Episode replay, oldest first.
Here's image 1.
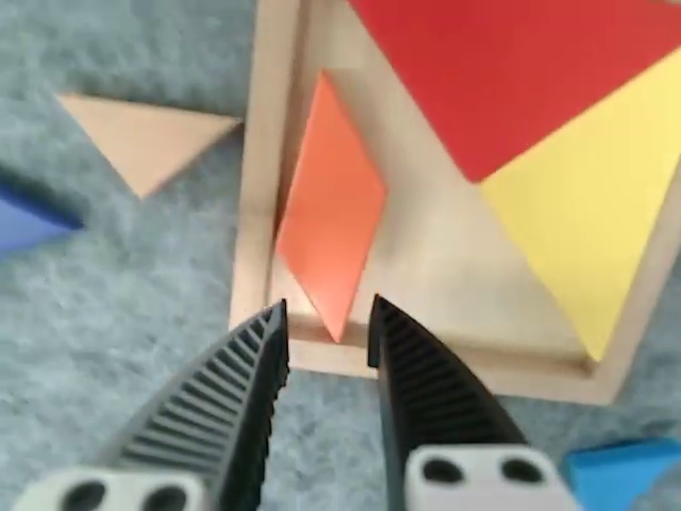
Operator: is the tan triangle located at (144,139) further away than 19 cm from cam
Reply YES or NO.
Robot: NO
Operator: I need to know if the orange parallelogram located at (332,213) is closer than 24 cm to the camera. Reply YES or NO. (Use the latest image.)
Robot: YES
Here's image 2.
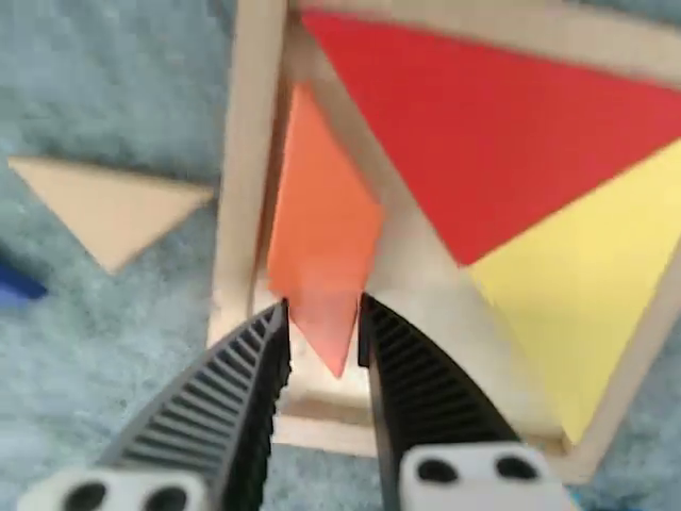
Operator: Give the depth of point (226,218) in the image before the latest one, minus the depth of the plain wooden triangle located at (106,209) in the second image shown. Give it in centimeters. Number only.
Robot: 2.4
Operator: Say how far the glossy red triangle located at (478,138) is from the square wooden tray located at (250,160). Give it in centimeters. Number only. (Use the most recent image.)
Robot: 5.5
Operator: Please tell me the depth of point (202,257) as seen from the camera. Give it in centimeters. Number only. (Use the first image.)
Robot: 14.8
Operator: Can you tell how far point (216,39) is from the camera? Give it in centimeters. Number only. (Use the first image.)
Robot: 12.8
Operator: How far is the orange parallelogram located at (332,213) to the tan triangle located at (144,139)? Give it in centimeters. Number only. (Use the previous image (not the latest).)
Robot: 5.4
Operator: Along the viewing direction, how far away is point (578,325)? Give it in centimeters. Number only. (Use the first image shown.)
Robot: 15.0
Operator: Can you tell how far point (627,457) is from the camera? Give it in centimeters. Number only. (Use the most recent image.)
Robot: 16.1
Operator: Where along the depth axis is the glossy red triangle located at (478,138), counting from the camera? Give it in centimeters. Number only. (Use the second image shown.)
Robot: 11.4
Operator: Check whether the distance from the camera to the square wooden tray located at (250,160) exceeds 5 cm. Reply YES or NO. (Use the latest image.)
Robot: YES
